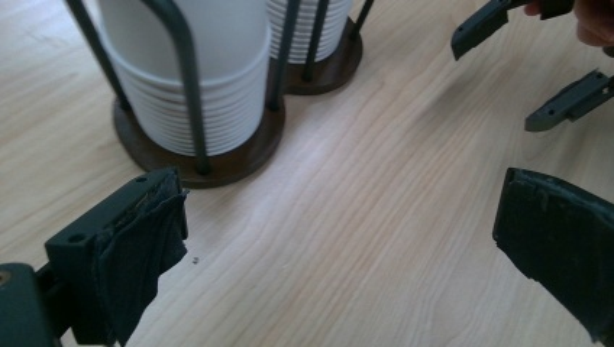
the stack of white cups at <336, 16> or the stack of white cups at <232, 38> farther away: the stack of white cups at <336, 16>
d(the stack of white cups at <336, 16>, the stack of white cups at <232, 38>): 11.0 cm
